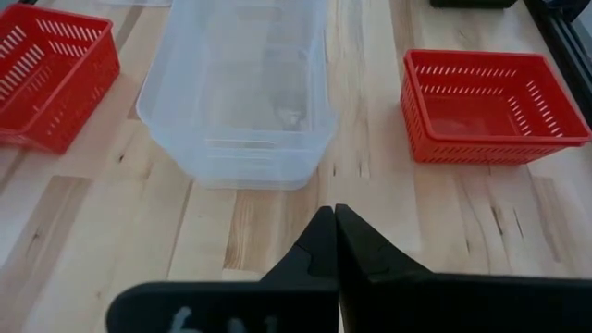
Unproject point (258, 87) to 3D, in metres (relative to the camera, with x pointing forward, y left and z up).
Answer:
(0.356, 0.046, 0.096)

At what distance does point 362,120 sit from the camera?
343mm

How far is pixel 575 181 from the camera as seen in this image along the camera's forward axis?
0.320m

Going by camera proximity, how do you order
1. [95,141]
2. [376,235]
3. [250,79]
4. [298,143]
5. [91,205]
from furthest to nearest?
[250,79] > [95,141] > [91,205] > [298,143] > [376,235]

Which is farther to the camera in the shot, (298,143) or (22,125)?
(22,125)

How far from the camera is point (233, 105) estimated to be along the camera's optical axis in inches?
13.40

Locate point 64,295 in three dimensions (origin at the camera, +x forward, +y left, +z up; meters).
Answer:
(0.237, 0.187, -0.102)

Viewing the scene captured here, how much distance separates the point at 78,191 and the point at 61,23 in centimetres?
19.2

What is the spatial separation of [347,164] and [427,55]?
0.143 m

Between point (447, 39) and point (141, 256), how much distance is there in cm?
46.5

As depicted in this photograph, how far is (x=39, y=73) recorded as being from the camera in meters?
0.344

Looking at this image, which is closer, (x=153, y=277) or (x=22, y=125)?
(x=153, y=277)

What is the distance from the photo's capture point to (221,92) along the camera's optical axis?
13.72 inches

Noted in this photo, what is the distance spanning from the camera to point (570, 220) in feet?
0.975

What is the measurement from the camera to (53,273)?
0.803 ft

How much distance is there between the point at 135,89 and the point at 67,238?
176 mm

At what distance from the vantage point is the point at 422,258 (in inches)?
10.64
